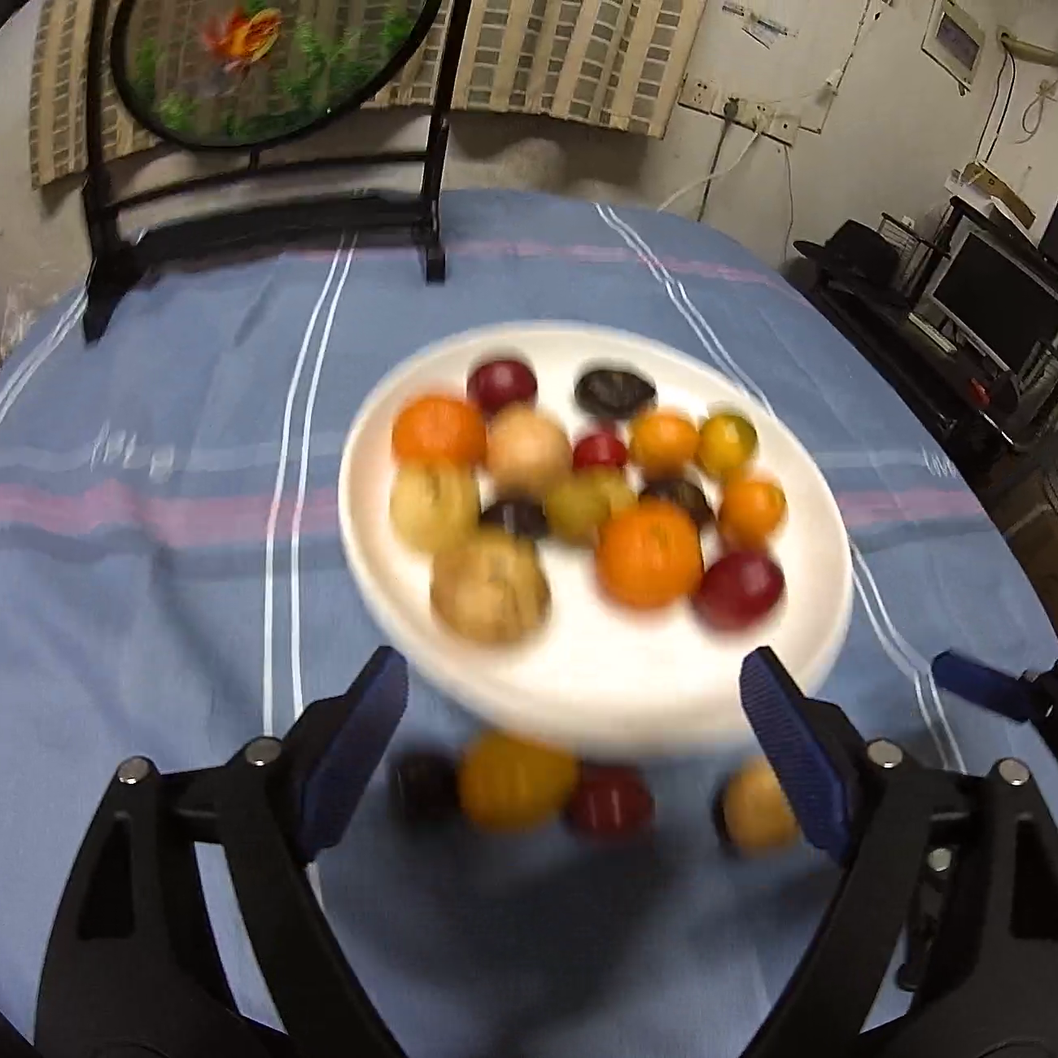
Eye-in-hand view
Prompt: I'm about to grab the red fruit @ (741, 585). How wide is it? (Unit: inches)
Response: 1.5

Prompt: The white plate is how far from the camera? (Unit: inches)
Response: 7.7

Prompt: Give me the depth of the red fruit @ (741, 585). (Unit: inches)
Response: 7.8

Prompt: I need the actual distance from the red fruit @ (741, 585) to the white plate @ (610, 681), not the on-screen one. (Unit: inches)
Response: 2.6

